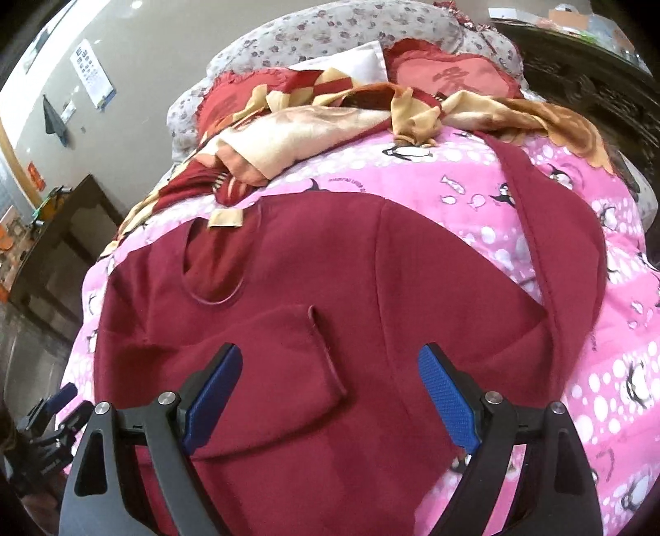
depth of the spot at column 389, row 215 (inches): 6.6
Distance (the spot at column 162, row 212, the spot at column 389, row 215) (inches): 13.2
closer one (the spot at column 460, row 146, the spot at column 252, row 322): spot at column 252, row 322
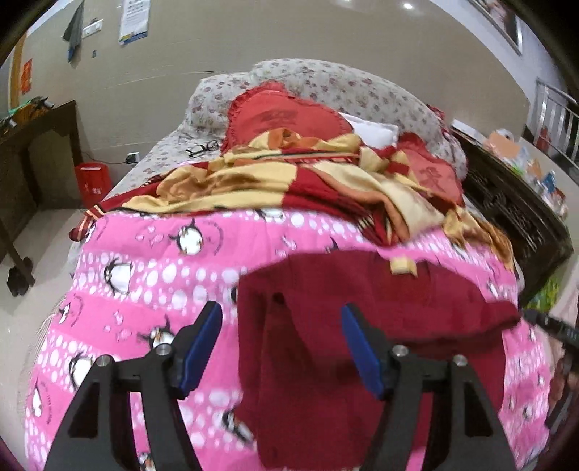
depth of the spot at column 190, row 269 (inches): 9.6
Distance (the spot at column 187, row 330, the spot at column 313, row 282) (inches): 6.6
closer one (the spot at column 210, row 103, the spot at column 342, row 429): spot at column 342, row 429
